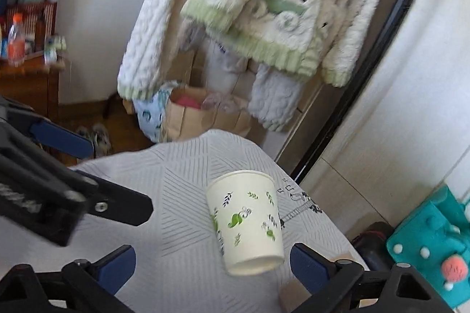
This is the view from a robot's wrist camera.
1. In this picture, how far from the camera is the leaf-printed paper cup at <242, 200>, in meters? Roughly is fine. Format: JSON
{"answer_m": 0.23}
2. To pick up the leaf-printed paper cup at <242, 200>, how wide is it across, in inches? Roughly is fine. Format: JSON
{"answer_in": 2}
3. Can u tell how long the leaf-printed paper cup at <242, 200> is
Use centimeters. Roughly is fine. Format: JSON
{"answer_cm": 10}
